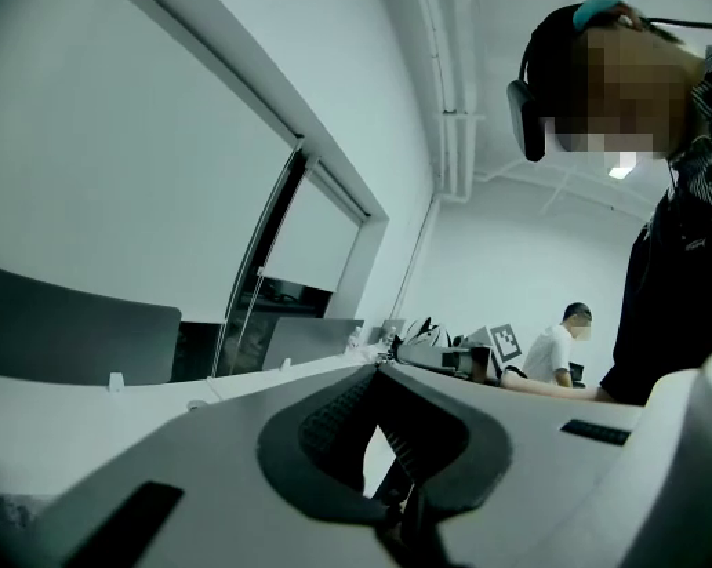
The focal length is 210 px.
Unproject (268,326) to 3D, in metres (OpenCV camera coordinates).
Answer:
(-0.501, 0.244, 1.157)

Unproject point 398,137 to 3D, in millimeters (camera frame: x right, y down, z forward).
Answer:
(276, -1006, 1209)

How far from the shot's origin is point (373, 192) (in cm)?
115.9

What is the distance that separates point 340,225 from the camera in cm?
133.8

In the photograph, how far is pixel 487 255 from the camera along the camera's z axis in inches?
90.88

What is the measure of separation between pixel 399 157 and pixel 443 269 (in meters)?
1.617

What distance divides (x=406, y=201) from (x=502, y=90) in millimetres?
1592

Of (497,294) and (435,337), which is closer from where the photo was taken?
(435,337)

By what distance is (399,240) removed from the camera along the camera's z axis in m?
1.821

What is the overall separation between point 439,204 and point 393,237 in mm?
1359

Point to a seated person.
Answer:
(549, 353)

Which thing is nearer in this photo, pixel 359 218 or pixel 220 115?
pixel 220 115

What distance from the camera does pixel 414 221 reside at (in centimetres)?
212.4

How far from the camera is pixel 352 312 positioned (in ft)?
4.876

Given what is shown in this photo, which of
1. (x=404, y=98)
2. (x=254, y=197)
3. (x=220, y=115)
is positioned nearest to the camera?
(x=220, y=115)

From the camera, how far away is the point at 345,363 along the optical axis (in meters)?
1.216

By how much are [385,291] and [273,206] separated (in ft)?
4.222

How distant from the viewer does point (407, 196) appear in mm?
1674
